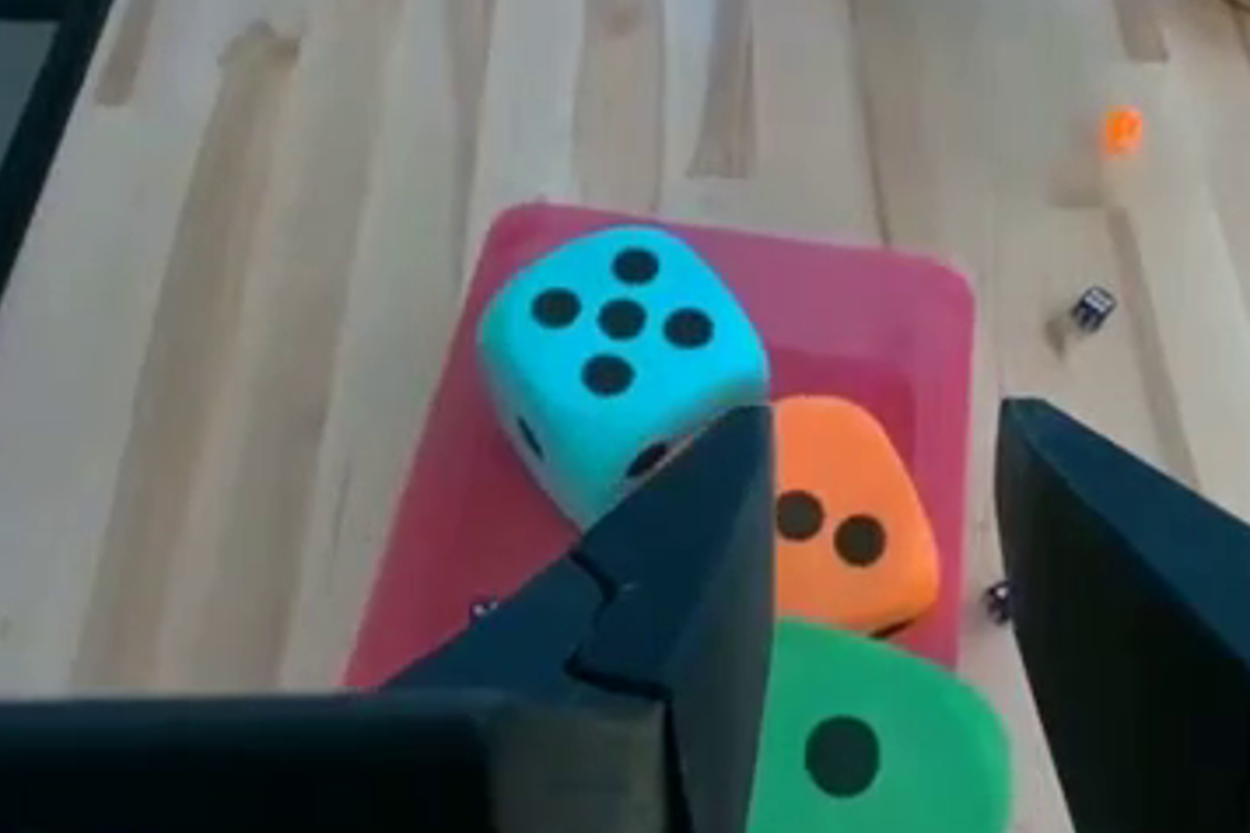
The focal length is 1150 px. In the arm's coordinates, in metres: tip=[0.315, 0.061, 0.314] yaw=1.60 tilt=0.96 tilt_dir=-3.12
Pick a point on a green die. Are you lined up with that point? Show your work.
Green die: at (859, 771)
Where the gripper would land, going straight down: (828, 791)
Gap right in the image ≈ 0.007 m
Gap up in the image ≈ 0.005 m
Image right, in the arm's axes = (cos(yaw), sin(yaw)) = (cos(1.60), sin(1.60)) = (-0.029, 1.000)
Image up, in the arm's axes = (-sin(yaw), cos(yaw)) = (-1.000, -0.029)
Move = gap right × image right + gap up × image up = 0.007 × (-0.029, 1.000) + 0.005 × (-1.000, -0.029) = (-0.005, 0.007) m
Goal = tip + move = (0.315, 0.061) + (-0.005, 0.007) = (0.310, 0.068) m
Distance to move = √((-0.005)² + 0.007²) = 0.009 m
Lined up (within 0.02 m)? 0.009 < 0.02, so yes
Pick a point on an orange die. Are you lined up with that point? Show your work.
Orange die: at (849, 512)
Where the gripper would land, going straight down: (828, 791)
Gap right in the image ≈ 0.011 m
Gap up in the image ≈ 0.097 m
Image right, in the arm's axes = (cos(yaw), sin(yaw)) = (cos(1.60), sin(1.60)) = (-0.029, 1.000)
Image up, in the arm's axes = (-sin(yaw), cos(yaw)) = (-1.000, -0.029)
Move = gap right × image right + gap up × image up = 0.011 × (-0.029, 1.000) + 0.097 × (-1.000, -0.029) = (-0.097, 0.008) m
Goal = tip + move = (0.315, 0.061) + (-0.097, 0.008) = (0.218, 0.069) m
Distance to move = √((-0.097)² + 0.008²) = 0.097 m
Lined up (within 0.02 m)? 0.097 ≥ 0.02, so no
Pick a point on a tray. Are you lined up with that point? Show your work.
Tray: at (463, 491)
Where the gripper would land, going straight down: (828, 791)
Gap right in the image ≈ -0.132 m
Gap up in the image ≈ 0.132 m
Image right, in the arm's axes = (cos(yaw), sin(yaw)) = (cos(1.60), sin(1.60)) = (-0.029, 1.000)
Image up, in the arm's axes = (-sin(yaw), cos(yaw)) = (-1.000, -0.029)
Move = gap right × image right + gap up × image up = -0.132 × (-0.029, 1.000) + 0.132 × (-1.000, -0.029) = (-0.128, -0.136) m
Goal = tip + move = (0.315, 0.061) + (-0.128, -0.136) = (0.187, -0.075) m
Distance to move = √((-0.128)² + (-0.136)²) = 0.187 m
Lined up (within 0.02 m)? 0.187 ≥ 0.02, so no
